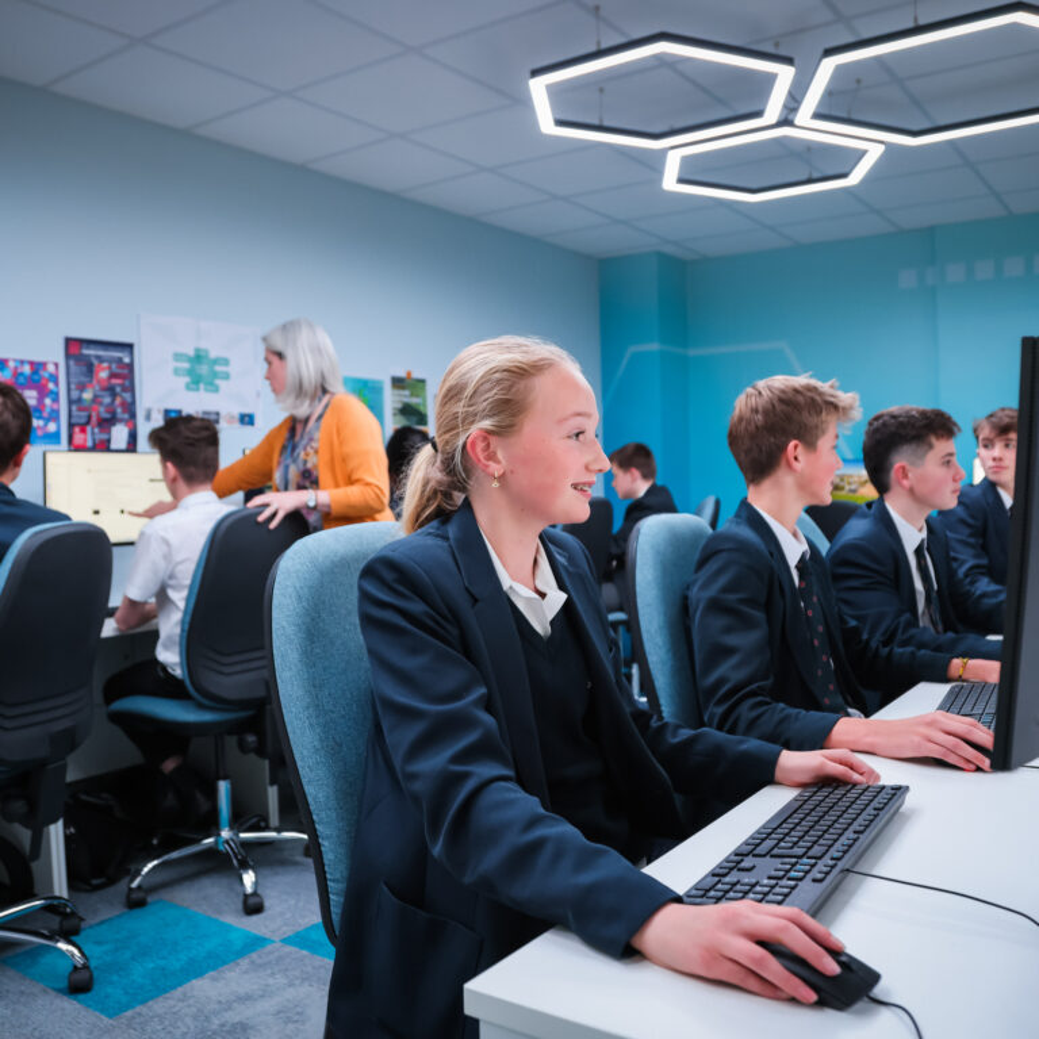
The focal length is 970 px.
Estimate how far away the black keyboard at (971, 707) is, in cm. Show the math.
Edge pixels: (936, 708), (996, 707)
Real size ≈ 9.6 cm
Apparent size = √((996 - 936)² + (708 - 707)²) = 60 px
Distance from the camera = focal length · real size / apparent size = 970 · 9.6 / 60 = 155.2 cm
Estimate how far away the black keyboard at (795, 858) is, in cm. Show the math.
Edge pixels: (683, 900), (906, 786)
Real size ≈ 23.7 cm
Apparent size = √((906 - 683)² + (900 - 786)²) = 250 px
Distance from the camera = focal length · real size / apparent size = 970 · 23.7 / 250 = 92.0 cm
